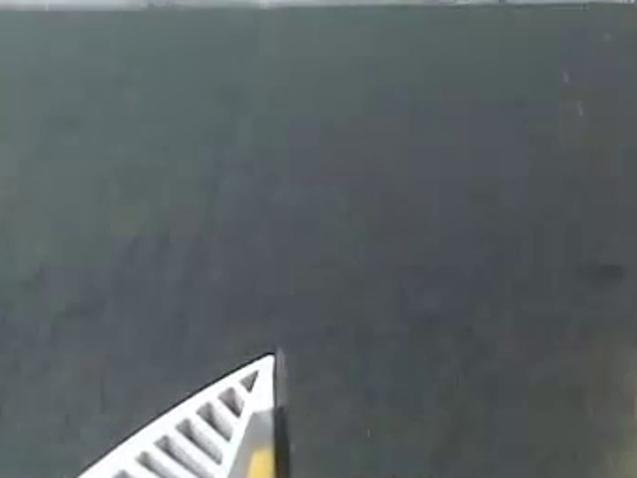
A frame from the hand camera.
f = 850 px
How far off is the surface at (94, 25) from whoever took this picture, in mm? 495 mm
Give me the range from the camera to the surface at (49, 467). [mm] 304 mm
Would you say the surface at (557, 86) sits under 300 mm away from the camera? no
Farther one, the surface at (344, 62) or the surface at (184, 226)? the surface at (344, 62)
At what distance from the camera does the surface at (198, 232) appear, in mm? 381 mm
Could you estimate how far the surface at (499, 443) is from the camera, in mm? 302 mm
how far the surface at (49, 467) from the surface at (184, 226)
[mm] 122 mm
